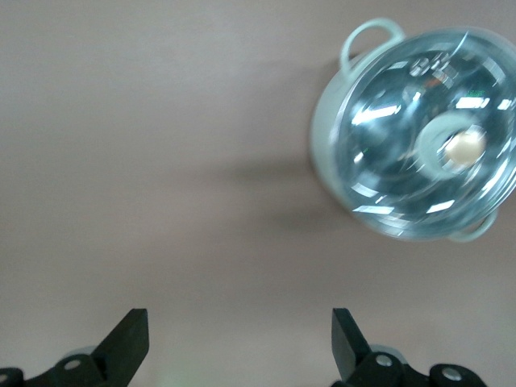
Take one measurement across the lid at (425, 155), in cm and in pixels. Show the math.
True size: about 23.8 cm
Edges: (425, 34), (425, 238)
Apparent size = 238 - 34 = 204 px
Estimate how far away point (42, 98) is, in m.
0.45
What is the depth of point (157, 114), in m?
0.47
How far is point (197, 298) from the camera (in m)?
0.56
